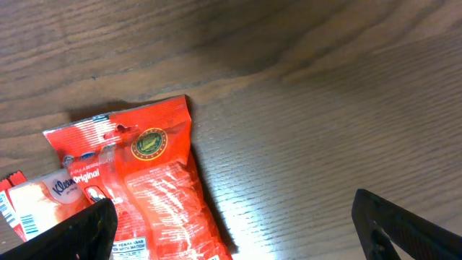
Q: Along the line the hand is pointing, how far ahead of the fingertips does the printed barcode at pixel (x=29, y=226) lie?
A: Approximately 4.5 cm
Q: Looking at this wrist-camera photo, should the end effector go up or down to be pointed right at the printed barcode at pixel (x=29, y=226)?
A: Down
Q: The distance from the gripper fingertips to the red bag at pixel (x=123, y=149) is what?
A: Approximately 12.1 cm
Q: Which side would I find the printed barcode at pixel (x=29, y=226) on relative to my fingers, left or right?
A: Left
